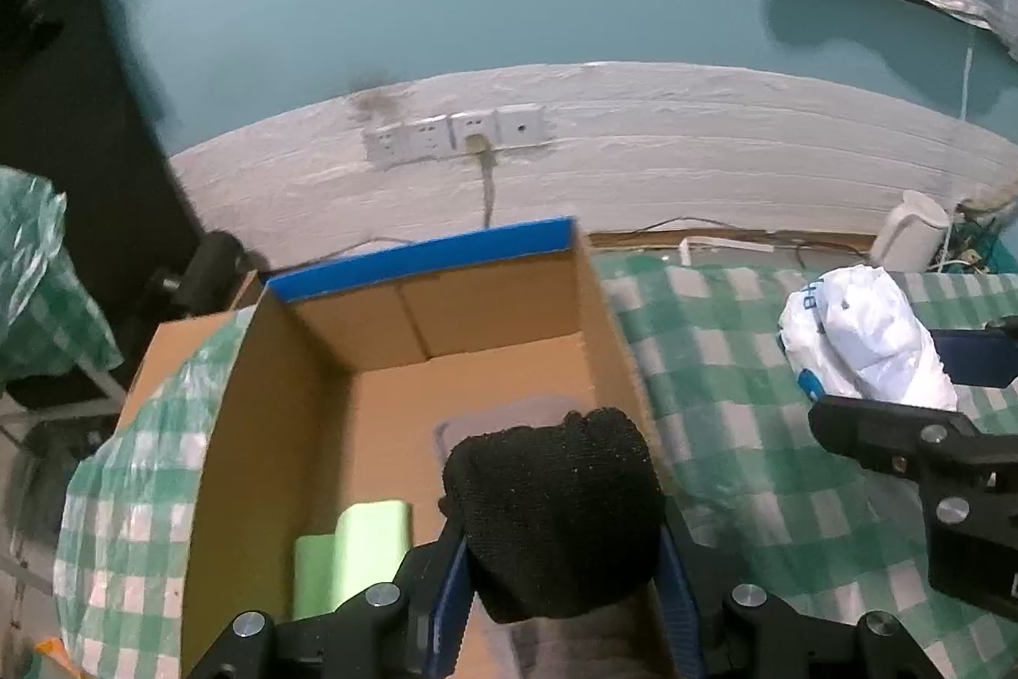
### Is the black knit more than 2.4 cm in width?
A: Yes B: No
A

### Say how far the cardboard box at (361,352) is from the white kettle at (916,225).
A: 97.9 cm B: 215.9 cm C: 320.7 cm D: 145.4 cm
A

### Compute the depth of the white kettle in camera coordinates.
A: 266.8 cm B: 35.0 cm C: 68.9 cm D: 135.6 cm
C

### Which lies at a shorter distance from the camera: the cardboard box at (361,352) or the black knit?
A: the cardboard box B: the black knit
B

